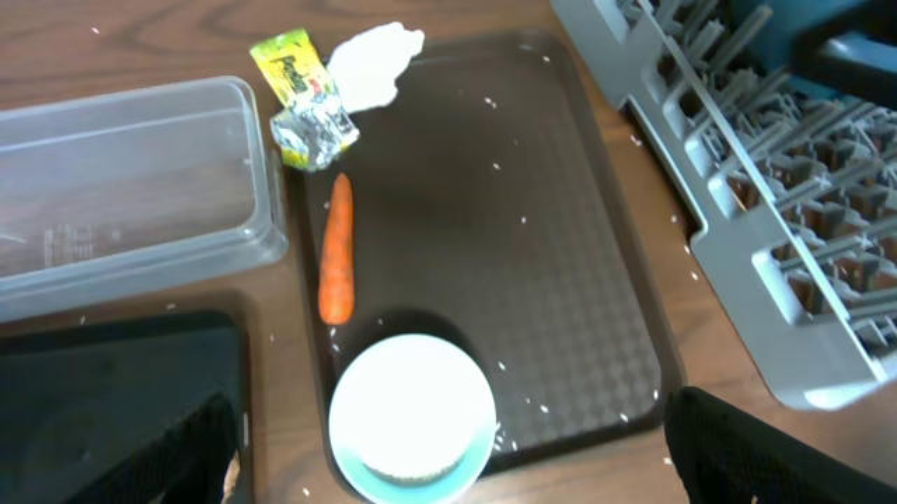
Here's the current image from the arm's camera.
Prompt: Tell me the sideways offset of the carrot relative to the end effector. Answer in inches. Round it. Just the number. Use signs: + is right.
Response: -4

Prompt: What left-right and up-down translation of the end effector aligns it with the white tissue, leaving depth alone (inches)? Round it. Just the number. Use signs: + is right and up.
Response: (-3, 2)

Prompt: How far ahead along the tool axis is the white tissue from the TCP (inches)? Round it. Just the number.
Response: 16

Prompt: Forward distance along the gripper's pointing direction, fingertips to the carrot (inches)? Round it. Just the number.
Response: 10

